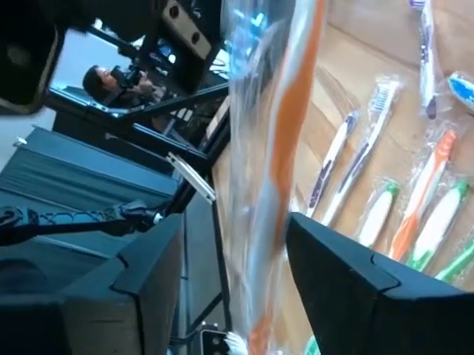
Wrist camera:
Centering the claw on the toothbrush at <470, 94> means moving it 20 centimeters right and 3 centimeters up.
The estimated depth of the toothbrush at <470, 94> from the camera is 26 centimeters.
